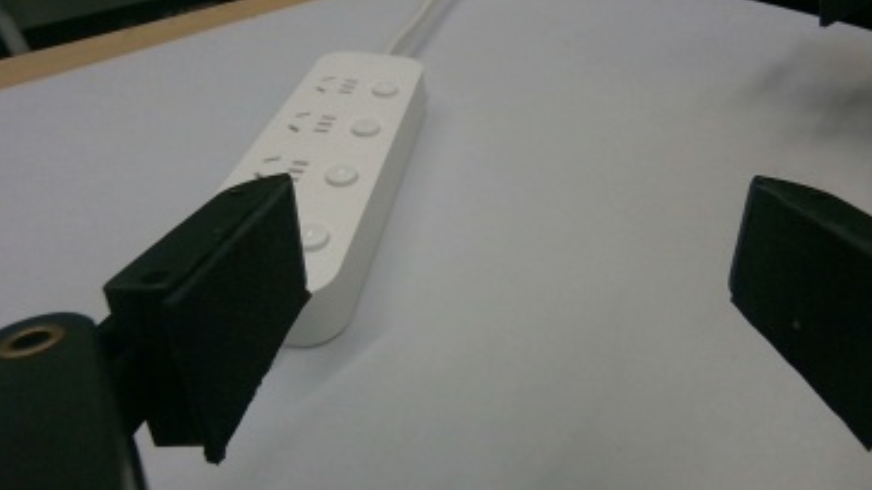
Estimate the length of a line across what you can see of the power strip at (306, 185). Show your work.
Physical span ≈ 7.4 cm
Endpoints: (240, 162), (387, 215)
Apparent span = √((387 − 240)² + (215 − 162)²) = 156 px
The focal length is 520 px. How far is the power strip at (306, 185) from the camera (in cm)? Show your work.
Distance from the camera = focal length × physical span ÷ apparent span = 520 × 7.4 ÷ 156 = 24.7 cm
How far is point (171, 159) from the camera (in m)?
0.298
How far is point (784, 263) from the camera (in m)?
0.085
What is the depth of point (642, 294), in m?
0.241
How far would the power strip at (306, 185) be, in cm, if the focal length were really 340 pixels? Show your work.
Distance from the camera = focal length × physical span ÷ apparent span = 340 × 7.4 ÷ 156 = 16.1 cm
